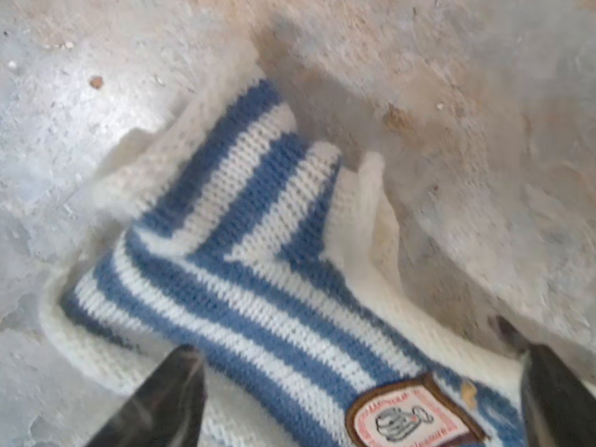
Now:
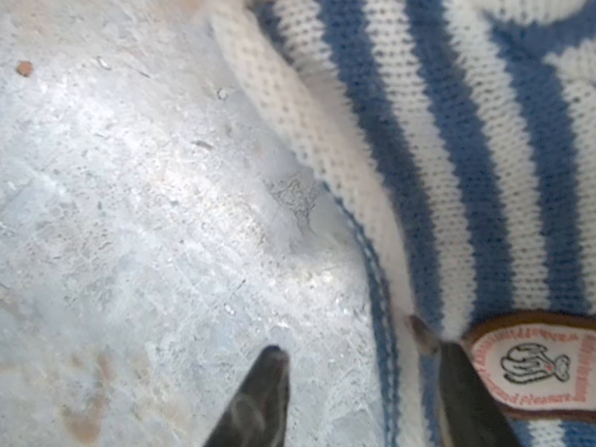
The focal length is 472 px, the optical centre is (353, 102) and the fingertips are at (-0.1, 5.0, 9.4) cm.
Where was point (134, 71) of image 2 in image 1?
[183, 87]
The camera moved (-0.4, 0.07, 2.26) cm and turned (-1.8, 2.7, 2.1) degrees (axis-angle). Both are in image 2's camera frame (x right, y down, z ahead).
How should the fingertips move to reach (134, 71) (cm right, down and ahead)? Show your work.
In image 1: (183, 87)
Lens distortion: small
Without the rotation = (183, 87) rotated by (1.8, -2.7, -2.1) degrees = (156, 79)
Shift in x = 156 − 134 = 22 px
Pixels from centre = 156 − 353 = -197 px
Depth = (focal length × move right − pixels from centre × move ahead) / shift = (472 × (-0.4) − (-197) × 2.26) / 22 = (-188.8 − (-445.22)) / 22 = 256.42 / 22 = 11.7 cm
Right of the camera = (x − centre x) × depth / focal length = (134 − 353) × 11.7 / 472 = -5.4 cm
Down from the camera = (y − centre y) × depth / focal length = (71 − 102) × 11.7 / 472 = -0.8 cm
From the fingertips = (right, down, depth) − fingertips = (-5.4, -0.8, 11.7) − (-0.1, 5.0, 9.4) = (-5.3, -5.8, 2.3) cm
Between the fingers? no
